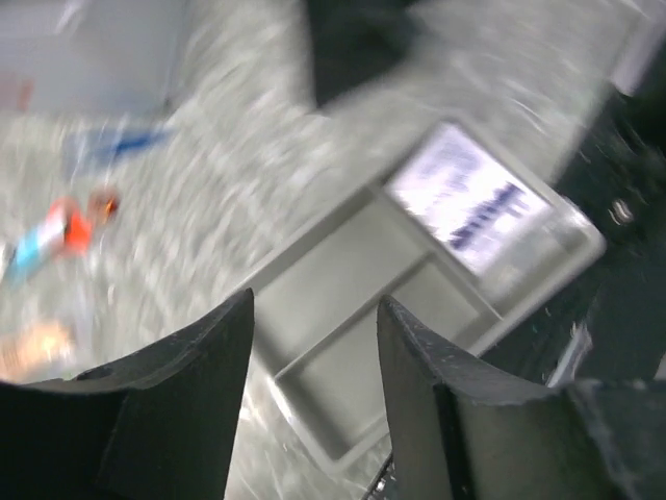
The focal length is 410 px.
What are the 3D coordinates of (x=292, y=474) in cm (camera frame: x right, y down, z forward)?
(-2.7, 15.7, 28.7)

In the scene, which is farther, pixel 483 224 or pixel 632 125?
pixel 632 125

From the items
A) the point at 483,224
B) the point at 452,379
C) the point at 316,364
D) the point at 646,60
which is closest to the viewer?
the point at 452,379

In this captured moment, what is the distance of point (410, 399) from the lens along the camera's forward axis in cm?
8.7

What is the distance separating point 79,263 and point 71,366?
0.286 ft

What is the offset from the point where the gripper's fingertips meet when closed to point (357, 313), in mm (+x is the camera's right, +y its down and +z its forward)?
(25, 28, 158)

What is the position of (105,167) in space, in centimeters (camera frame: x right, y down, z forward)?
(-20.9, -7.9, 37.4)

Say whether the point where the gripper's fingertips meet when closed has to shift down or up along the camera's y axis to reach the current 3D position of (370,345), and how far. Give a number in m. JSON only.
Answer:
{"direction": "down", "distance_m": 0.051}

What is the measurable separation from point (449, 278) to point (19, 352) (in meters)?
0.359

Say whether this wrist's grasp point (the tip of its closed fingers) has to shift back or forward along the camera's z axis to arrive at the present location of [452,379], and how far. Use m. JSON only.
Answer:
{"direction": "back", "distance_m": 0.076}

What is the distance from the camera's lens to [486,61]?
0.348 meters

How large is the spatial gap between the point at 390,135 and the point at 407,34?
0.198 metres

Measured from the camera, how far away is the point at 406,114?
0.345 metres

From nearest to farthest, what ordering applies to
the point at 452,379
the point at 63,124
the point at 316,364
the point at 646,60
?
the point at 452,379
the point at 316,364
the point at 646,60
the point at 63,124

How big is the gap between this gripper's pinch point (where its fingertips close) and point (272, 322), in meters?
0.174

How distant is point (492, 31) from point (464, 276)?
22.7 cm

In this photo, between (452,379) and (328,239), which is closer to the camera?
(452,379)

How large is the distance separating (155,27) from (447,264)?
323 mm

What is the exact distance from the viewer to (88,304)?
342 mm

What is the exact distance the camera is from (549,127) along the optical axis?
0.325m

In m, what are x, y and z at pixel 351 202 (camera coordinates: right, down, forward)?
(0.015, -0.038, 0.310)

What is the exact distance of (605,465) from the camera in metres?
0.031

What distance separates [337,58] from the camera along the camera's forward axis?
0.562 ft

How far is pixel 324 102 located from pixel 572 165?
8.84 inches

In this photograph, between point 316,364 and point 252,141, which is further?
point 252,141

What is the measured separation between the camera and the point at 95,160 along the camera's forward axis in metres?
0.377

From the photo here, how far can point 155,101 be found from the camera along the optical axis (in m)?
0.364
